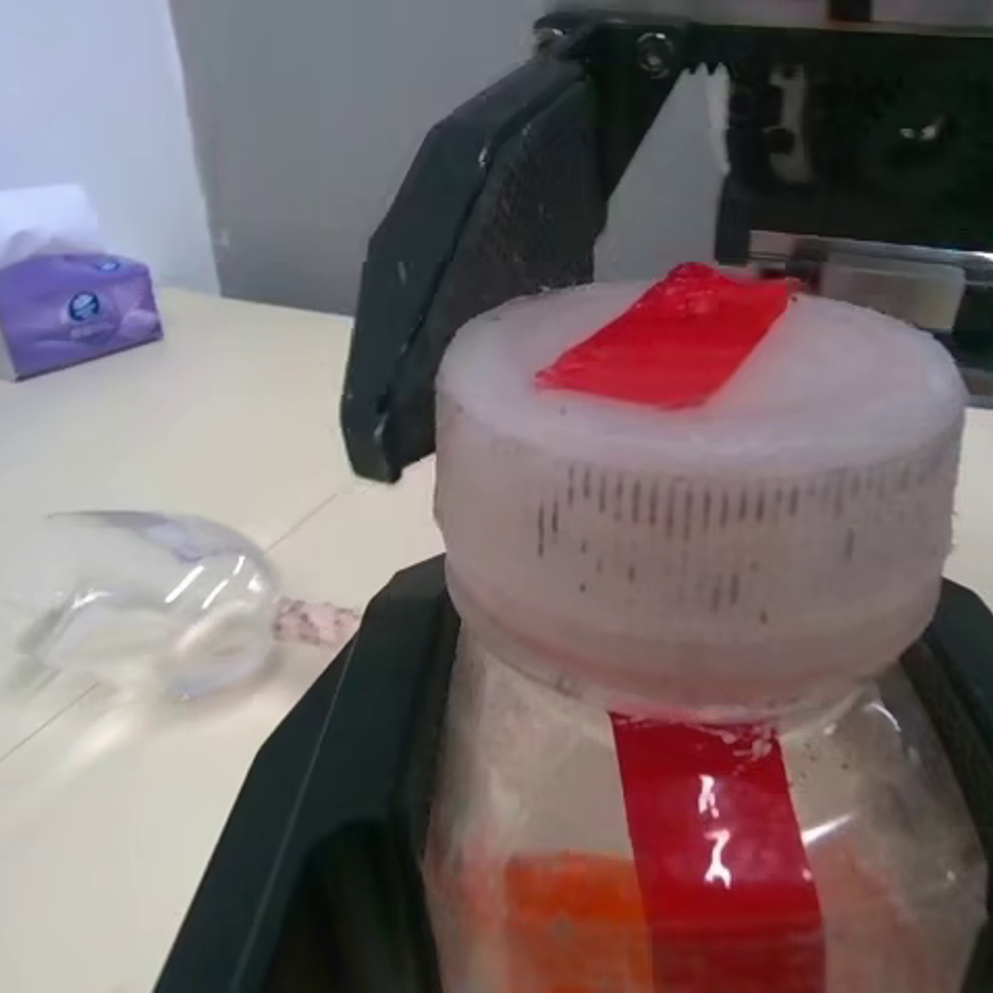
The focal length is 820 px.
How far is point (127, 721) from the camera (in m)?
0.299
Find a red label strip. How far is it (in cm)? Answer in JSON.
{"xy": [676, 347], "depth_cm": 6.6}
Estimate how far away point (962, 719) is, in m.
0.065
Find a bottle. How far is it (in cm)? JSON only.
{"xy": [653, 609], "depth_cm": 5.6}
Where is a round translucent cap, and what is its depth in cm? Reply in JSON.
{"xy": [732, 555], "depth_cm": 5.4}
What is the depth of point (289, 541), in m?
0.406
